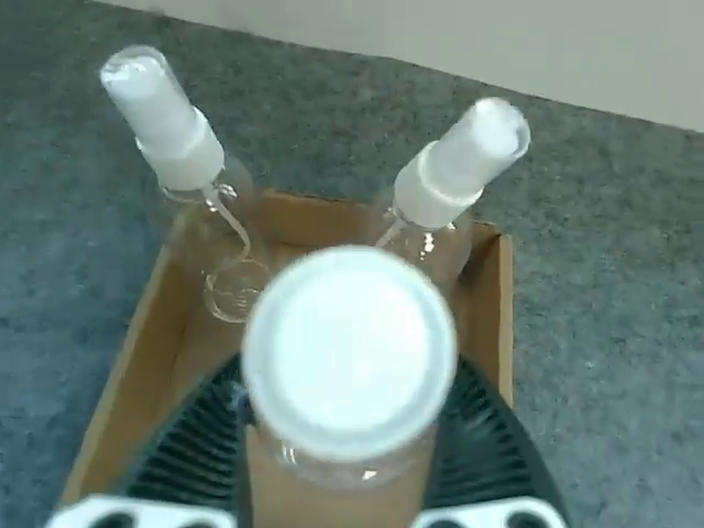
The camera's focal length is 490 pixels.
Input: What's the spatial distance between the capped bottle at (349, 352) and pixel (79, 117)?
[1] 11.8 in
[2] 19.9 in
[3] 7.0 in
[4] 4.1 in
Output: [1] 11.8 in
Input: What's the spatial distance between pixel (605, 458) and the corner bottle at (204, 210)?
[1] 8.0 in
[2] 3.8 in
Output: [1] 8.0 in
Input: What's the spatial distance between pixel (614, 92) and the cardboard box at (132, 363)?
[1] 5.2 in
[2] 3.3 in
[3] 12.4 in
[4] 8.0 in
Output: [3] 12.4 in
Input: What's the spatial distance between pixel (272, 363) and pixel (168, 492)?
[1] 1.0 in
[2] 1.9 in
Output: [1] 1.0 in
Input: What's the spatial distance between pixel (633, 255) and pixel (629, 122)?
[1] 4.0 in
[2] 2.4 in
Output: [1] 4.0 in
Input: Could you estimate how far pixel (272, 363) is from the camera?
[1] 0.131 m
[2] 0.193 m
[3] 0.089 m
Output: [3] 0.089 m
